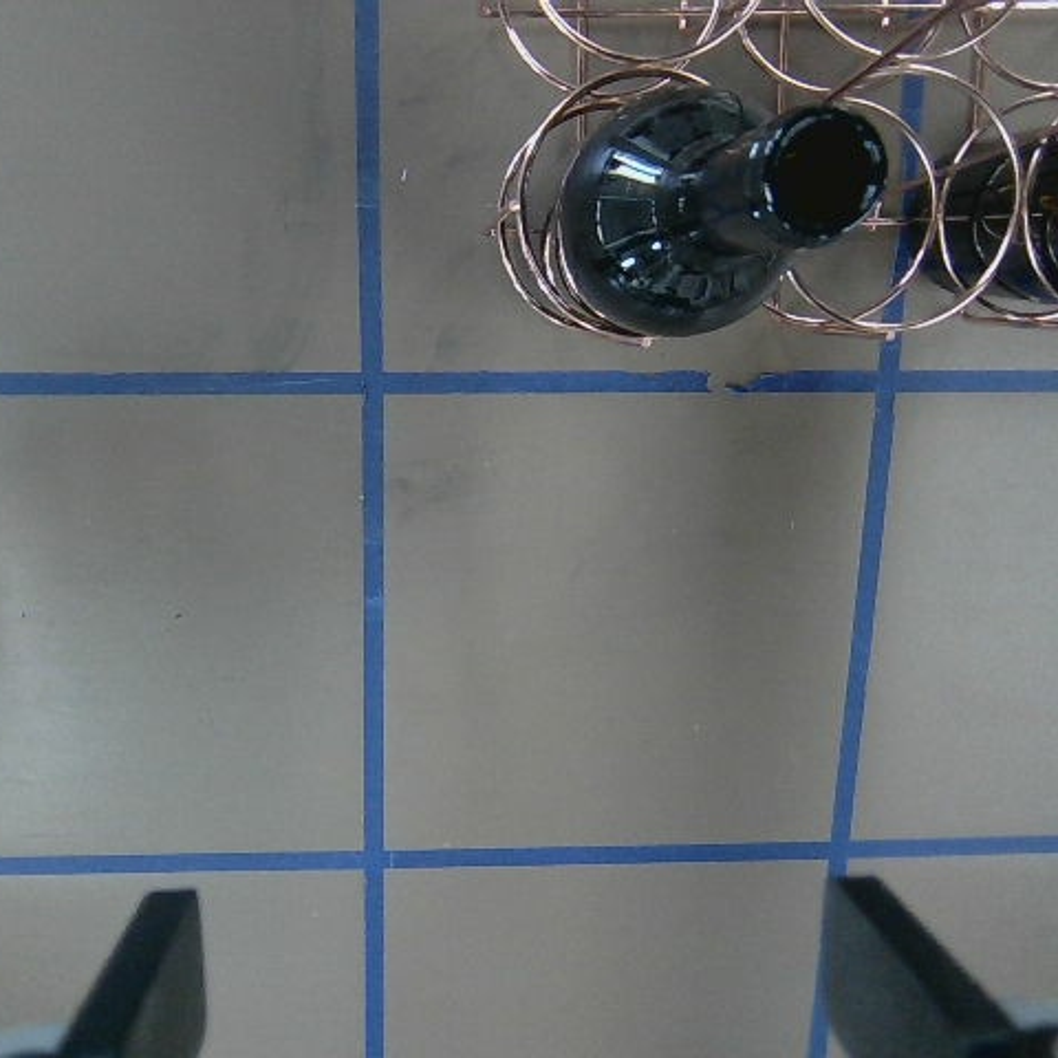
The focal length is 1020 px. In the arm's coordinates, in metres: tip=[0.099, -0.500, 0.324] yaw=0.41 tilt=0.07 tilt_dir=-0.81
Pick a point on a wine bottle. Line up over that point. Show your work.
Wine bottle: at (693, 197)
Going straight down, the gripper lands at: (439, 543)
Gap right in the image ~ 0.059 m
Gap up in the image ~ 0.125 m
Image right, in the arm's axes = (cos(yaw), sin(yaw)) = (cos(0.41), sin(0.41)) = (0.917, 0.399)
Image up, in the arm's axes = (-sin(yaw), cos(yaw)) = (-0.399, 0.917)
Move = gap right * image right + gap up * image up = 0.059 * (0.917, 0.399) + 0.125 * (-0.399, 0.917) = (0.004, 0.138) m
New position = tip + move = (0.099, -0.500) + (0.004, 0.138) = (0.103, -0.362) m
Length of the move = sqrt(0.004**2 + 0.138**2) = 0.138 m
Lined up to begin with (within 0.02 m)? 0.138 >= 0.02, so no
